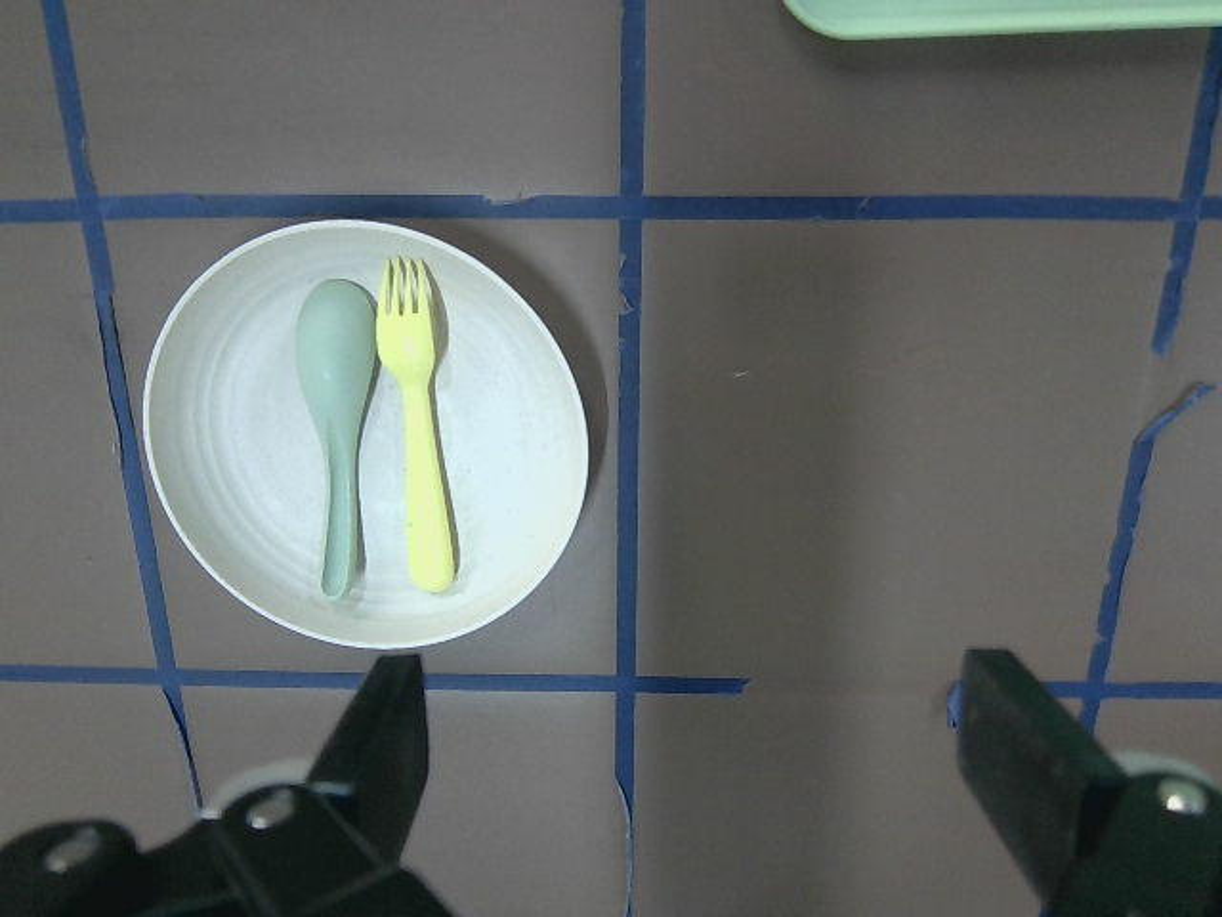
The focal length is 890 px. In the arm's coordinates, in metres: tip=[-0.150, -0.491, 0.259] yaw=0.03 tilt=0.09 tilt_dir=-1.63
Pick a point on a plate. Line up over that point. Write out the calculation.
Plate: pixel (506, 440)
Spot straight below the gripper: (668, 375)
Gap right in the image ≈ -0.076 m
Gap up in the image ≈ -0.029 m
Image right, in the arm's axes = (cos(yaw), sin(yaw)) = (cos(0.03), sin(0.03)) = (1.000, 0.030)
Image up, in the arm's axes = (-sin(yaw), cos(yaw)) = (-0.030, 1.000)
Move = gap right × image right + gap up × image up = -0.076 × (1.000, 0.030) + (-0.029) × (-0.030, 1.000) = (-0.075, -0.031) m
New position = tip + move = (-0.150, -0.491) + (-0.075, -0.031) = (-0.225, -0.522) m
Distance to move = √((-0.075)² + (-0.031)²) = 0.081 m
Lined up already (within 0.02 m)? 0.081 ≥ 0.02, so no
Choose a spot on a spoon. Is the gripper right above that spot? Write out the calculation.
Spoon: pixel (338, 421)
Spot straight below the gripper: (668, 375)
Gap right in the image ≈ -0.149 m
Gap up in the image ≈ -0.015 m
Image right, in the arm's axes = (cos(yaw), sin(yaw)) = (cos(0.03), sin(0.03)) = (1.000, 0.030)
Image up, in the arm's axes = (-sin(yaw), cos(yaw)) = (-0.030, 1.000)
Move = gap right × image right + gap up × image up = -0.149 × (1.000, 0.030) + (-0.015) × (-0.030, 1.000) = (-0.149, -0.019) m
New position = tip + move = (-0.150, -0.491) + (-0.149, -0.019) = (-0.299, -0.510) m
Distance to move = √((-0.149)² + (-0.019)²) = 0.150 m
Lined up (within 0.02 m)? 0.150 ≥ 0.02, so no
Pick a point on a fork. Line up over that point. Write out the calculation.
Fork: pixel (424, 459)
Spot straight below the gripper: (668, 375)
Gap right in the image ≈ -0.112 m
Gap up in the image ≈ -0.035 m
Image right, in the arm's axes = (cos(yaw), sin(yaw)) = (cos(0.03), sin(0.03)) = (1.000, 0.030)
Image up, in the arm's axes = (-sin(yaw), cos(yaw)) = (-0.030, 1.000)
Move = gap right × image right + gap up × image up = -0.112 × (1.000, 0.030) + (-0.035) × (-0.030, 1.000) = (-0.111, -0.038) m
New position = tip + move = (-0.150, -0.491) + (-0.111, -0.038) = (-0.261, -0.529) m
Distance to move = √((-0.111)² + (-0.038)²) = 0.117 m
Lined up already (within 0.02 m)? 0.117 ≥ 0.02, so no
